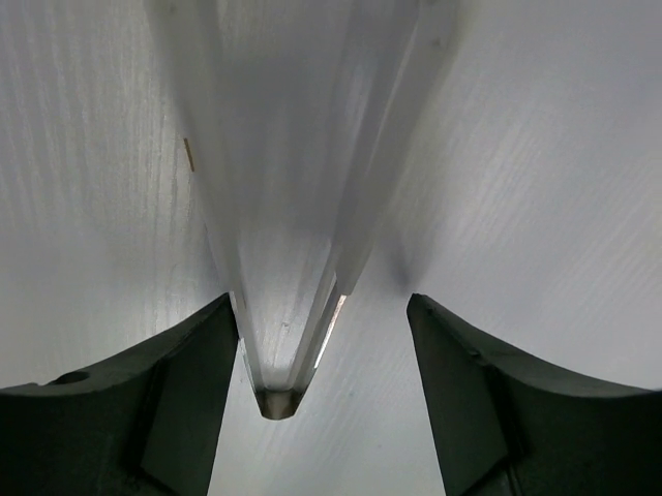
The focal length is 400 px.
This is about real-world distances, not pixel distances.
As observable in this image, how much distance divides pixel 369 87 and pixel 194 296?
0.306ft

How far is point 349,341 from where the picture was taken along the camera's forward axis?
0.551 ft

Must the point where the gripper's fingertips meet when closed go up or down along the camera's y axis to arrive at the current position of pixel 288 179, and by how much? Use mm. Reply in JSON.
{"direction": "up", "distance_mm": 41}

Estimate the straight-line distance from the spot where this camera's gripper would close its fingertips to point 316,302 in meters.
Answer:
0.006

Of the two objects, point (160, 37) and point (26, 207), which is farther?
point (26, 207)

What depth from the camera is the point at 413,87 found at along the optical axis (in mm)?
110

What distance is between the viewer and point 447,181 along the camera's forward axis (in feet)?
0.422

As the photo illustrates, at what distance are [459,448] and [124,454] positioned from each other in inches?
2.91

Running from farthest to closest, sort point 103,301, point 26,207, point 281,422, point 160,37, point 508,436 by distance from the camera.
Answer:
point 281,422 → point 103,301 → point 26,207 → point 160,37 → point 508,436

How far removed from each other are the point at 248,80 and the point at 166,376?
0.075m

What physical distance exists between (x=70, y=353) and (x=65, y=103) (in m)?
0.101

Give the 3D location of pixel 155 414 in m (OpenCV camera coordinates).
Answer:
(-0.035, 0.032, 0.078)

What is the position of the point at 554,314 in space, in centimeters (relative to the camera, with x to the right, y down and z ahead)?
(9.5, 2.7, 17.1)

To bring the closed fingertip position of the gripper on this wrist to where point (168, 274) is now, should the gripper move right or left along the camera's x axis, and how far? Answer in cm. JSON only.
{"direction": "left", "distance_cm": 5.5}

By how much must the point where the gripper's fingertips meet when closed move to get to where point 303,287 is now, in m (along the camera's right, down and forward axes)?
(-0.009, -0.006, -0.001)

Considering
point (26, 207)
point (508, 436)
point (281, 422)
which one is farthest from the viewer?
point (281, 422)

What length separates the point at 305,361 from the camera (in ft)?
0.563

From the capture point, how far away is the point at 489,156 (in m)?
0.125

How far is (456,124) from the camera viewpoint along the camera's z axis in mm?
118

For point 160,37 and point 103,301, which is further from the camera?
point 103,301

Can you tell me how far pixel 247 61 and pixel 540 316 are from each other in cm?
15.0

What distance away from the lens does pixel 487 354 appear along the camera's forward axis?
0.088 metres

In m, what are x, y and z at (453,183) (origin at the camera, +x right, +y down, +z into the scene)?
(0.039, -0.022, 0.129)

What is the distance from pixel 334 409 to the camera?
0.195 metres

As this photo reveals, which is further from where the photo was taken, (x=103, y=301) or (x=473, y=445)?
(x=103, y=301)

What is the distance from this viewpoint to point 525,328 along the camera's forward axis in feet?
0.571
